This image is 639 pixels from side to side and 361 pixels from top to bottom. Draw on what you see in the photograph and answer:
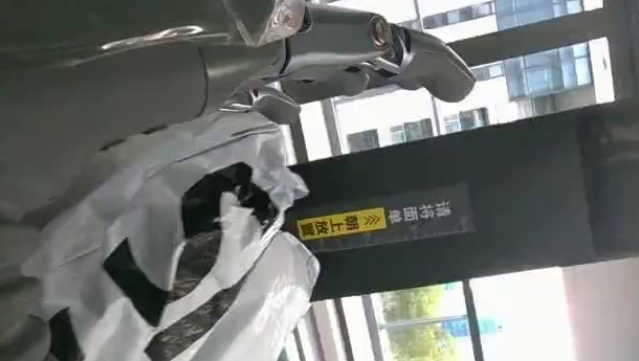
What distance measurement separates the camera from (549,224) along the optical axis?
1.289 ft

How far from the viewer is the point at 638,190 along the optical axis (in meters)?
0.374

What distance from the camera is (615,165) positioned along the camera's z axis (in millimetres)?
378

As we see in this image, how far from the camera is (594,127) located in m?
0.381

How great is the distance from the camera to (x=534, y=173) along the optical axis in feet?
1.292

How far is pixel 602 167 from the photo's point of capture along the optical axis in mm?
380

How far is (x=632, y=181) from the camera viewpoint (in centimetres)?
37.5
